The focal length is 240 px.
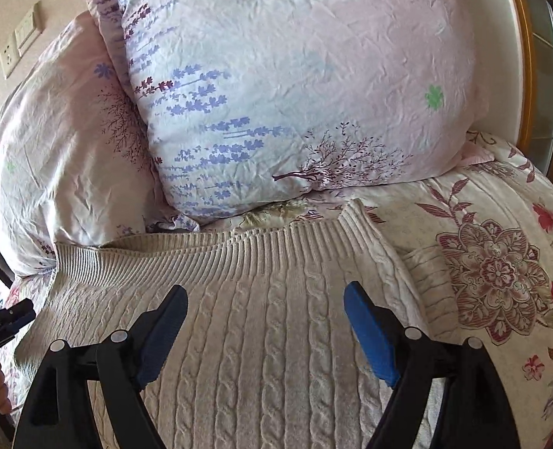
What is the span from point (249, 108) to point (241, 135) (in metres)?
0.027

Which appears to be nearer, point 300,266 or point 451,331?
point 451,331

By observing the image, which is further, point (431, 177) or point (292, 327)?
point (431, 177)

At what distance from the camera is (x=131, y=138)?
22.6 cm

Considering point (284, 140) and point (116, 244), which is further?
point (116, 244)

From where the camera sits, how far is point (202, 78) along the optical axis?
6.68 inches

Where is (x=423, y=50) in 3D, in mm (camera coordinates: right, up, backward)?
(125, 143, -130)

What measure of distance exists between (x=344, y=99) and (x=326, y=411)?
0.701 feet

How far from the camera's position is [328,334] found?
0.449ft

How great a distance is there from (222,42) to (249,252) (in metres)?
0.191

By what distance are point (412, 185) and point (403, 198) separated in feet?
0.096

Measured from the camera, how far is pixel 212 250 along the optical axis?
0.797ft

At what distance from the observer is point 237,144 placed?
0.205m

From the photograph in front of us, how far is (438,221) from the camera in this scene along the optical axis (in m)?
0.200

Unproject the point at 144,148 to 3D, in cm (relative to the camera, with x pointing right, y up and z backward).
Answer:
(-16.0, 9.3, -24.8)

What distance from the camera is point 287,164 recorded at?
0.218 m

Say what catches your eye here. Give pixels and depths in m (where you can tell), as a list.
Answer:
- floral bed [500,281]
- pillows [286,87]: 0.166 m

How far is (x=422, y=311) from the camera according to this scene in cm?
11.9
